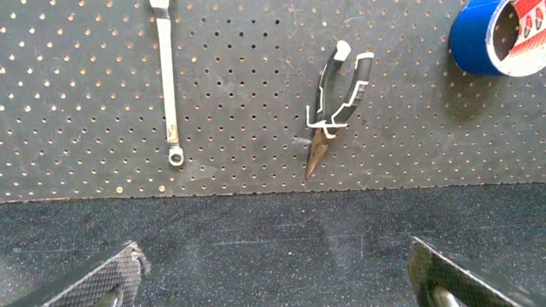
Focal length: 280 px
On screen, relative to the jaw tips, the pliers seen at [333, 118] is higher.
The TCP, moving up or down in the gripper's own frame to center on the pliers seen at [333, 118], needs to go 26 millimeters down.
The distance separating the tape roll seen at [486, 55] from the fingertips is 330 millimeters.
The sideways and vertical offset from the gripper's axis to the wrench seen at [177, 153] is 123 millimeters left and 74 millimeters down.
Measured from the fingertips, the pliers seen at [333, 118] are 234 millimeters away.
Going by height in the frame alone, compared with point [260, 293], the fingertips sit higher.
